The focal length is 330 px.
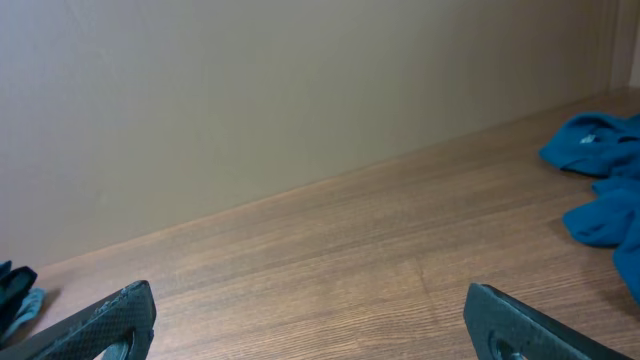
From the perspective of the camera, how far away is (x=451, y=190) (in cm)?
46.1

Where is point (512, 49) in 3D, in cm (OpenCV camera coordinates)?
(33.2, -22.0, 54.7)

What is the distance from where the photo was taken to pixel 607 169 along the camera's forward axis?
1.249 feet

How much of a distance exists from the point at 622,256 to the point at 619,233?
0.040 meters

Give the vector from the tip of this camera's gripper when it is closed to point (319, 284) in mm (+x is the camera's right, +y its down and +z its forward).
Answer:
(3, 88, 282)

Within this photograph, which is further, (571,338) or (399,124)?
(399,124)

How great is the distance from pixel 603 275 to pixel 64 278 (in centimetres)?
81.0

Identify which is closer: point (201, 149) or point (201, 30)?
point (201, 30)

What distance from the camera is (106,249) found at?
67.0 centimetres

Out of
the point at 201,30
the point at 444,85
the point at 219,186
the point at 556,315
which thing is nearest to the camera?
the point at 556,315

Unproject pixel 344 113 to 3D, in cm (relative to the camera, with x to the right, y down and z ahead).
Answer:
(4.9, -11.7, 58.0)

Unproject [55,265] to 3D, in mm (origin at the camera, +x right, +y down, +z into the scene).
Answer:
(-557, 185, 684)

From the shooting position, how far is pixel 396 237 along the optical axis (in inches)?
16.09

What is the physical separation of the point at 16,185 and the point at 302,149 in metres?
0.550

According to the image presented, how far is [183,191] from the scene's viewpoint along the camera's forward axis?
63.3cm

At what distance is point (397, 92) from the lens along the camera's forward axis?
1.865 feet

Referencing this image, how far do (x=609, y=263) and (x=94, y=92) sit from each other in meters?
0.720

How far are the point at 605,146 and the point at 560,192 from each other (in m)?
0.098

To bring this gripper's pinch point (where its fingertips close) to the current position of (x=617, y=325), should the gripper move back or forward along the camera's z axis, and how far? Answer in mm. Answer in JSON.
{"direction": "forward", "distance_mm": 142}

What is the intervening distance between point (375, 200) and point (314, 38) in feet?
0.911

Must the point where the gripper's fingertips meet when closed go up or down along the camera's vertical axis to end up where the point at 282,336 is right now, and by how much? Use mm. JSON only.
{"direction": "down", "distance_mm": 125}

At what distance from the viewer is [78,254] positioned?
2.261ft

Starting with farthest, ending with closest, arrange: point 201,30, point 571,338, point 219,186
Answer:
point 219,186, point 201,30, point 571,338

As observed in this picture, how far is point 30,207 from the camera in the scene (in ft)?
2.081

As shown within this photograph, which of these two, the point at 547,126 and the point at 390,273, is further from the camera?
the point at 547,126

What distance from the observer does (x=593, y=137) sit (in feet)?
1.425

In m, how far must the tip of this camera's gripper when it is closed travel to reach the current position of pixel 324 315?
0.261
